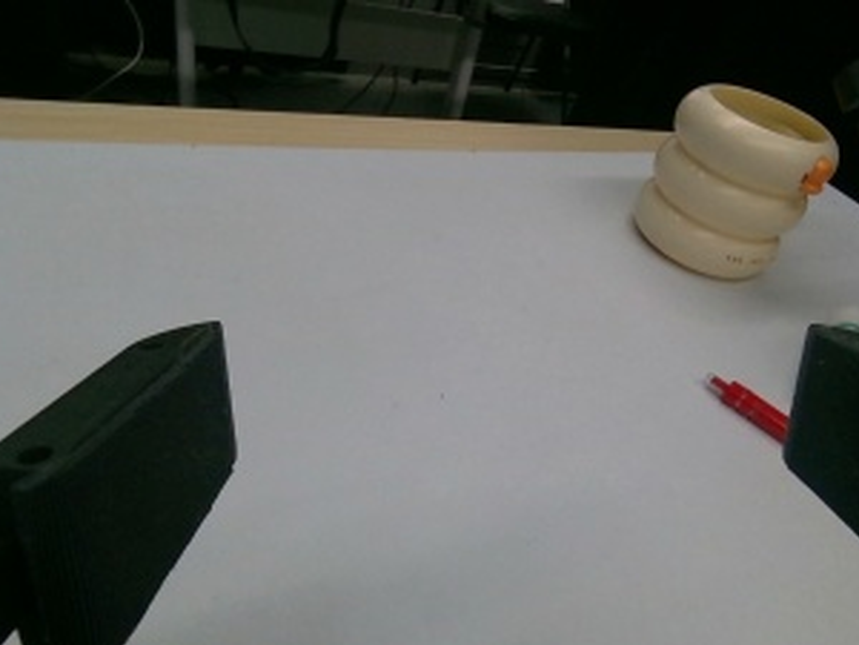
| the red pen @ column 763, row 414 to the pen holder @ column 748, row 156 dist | 15.4 centimeters |
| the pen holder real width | 9.6 centimeters |
